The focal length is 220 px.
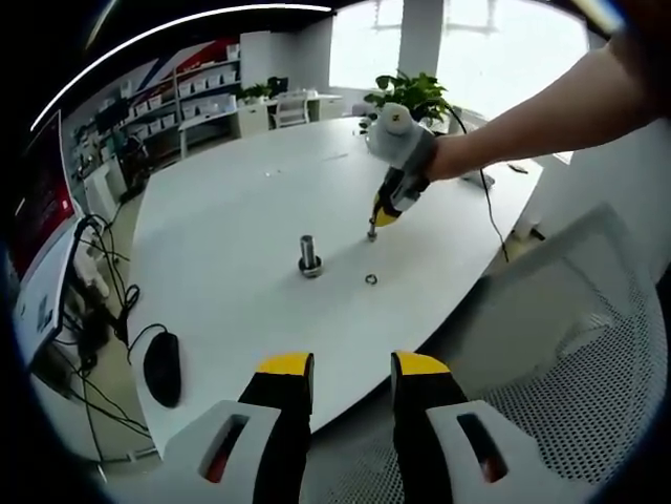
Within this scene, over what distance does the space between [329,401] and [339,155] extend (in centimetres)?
74.0

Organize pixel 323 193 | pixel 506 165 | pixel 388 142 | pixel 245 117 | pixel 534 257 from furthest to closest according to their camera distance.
pixel 245 117 → pixel 506 165 → pixel 323 193 → pixel 534 257 → pixel 388 142

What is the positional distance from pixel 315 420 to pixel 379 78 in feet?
4.373

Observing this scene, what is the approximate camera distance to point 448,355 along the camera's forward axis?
0.263 meters

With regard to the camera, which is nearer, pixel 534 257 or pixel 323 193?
pixel 534 257

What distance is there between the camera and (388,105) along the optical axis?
212 mm

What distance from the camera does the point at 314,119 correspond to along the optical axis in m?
2.923

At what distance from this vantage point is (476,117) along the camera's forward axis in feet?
4.035

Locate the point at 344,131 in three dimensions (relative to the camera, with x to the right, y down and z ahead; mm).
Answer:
(-10, -625, 1008)

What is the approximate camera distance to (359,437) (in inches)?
7.45

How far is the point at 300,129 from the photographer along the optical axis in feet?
3.444

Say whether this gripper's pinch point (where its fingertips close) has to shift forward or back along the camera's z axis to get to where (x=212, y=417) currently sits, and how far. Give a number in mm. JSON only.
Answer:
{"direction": "back", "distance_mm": 79}

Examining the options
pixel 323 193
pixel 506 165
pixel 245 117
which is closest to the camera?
pixel 323 193

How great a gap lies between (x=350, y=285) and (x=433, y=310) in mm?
135

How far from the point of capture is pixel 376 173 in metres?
0.635

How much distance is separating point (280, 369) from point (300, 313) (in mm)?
227

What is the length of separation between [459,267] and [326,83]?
4.441 meters

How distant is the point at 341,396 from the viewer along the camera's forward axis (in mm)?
223

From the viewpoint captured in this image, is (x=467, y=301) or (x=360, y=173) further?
(x=360, y=173)

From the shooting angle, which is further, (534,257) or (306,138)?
(306,138)

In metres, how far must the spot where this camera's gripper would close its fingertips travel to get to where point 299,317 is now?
0.189

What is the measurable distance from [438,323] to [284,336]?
220 millimetres

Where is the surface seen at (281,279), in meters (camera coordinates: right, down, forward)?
(-0.104, 0.040, 0.344)

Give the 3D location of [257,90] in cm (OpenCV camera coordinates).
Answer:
(-134.4, -247.0, 246.9)

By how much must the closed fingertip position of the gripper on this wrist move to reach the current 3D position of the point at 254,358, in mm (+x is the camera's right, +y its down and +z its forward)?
(-117, 85, 124)

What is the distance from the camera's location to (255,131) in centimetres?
285.1

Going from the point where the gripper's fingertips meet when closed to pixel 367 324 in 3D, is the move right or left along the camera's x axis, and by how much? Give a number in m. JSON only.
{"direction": "right", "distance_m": 0.032}
